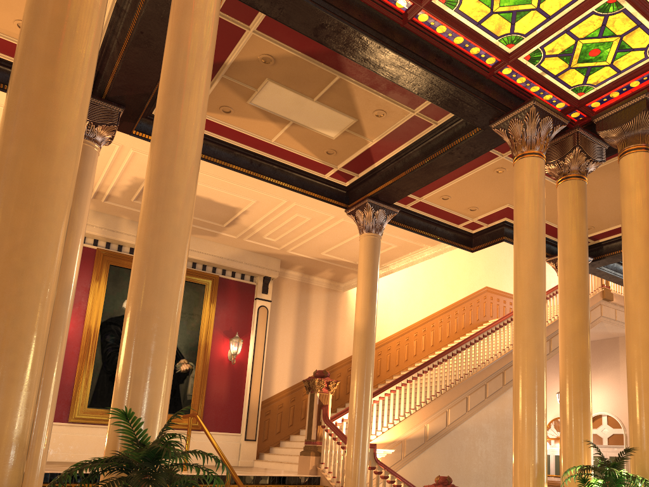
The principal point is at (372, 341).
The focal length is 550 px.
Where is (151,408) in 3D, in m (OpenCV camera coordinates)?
(-1.36, 0.42, 3.49)

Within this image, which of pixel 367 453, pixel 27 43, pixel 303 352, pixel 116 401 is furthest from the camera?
pixel 303 352

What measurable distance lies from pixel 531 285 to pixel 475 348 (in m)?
5.94

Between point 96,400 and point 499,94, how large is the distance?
8912mm

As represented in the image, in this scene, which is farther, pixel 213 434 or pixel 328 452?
pixel 213 434

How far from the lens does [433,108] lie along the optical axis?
22.8 feet

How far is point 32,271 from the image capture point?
248cm

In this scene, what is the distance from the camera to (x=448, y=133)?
23.9 ft

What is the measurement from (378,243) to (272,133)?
2.35 m

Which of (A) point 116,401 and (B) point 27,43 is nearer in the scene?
(B) point 27,43

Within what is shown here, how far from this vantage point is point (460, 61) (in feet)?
19.6

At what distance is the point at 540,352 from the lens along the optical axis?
586 centimetres

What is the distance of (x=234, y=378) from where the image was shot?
12.4m

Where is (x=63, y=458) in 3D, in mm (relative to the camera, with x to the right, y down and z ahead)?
(-5607, 2152, 10190)

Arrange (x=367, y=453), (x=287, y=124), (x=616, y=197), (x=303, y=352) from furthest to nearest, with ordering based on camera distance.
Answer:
1. (x=303, y=352)
2. (x=616, y=197)
3. (x=367, y=453)
4. (x=287, y=124)

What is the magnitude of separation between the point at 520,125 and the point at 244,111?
349 centimetres

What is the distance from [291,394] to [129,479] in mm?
10827

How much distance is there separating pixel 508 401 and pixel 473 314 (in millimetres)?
5642

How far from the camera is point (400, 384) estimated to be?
10497 millimetres

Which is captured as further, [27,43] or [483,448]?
[483,448]

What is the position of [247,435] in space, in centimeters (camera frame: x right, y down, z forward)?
(-265, 209, 1225)

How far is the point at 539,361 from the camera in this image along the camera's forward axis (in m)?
5.84

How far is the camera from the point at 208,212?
10560mm
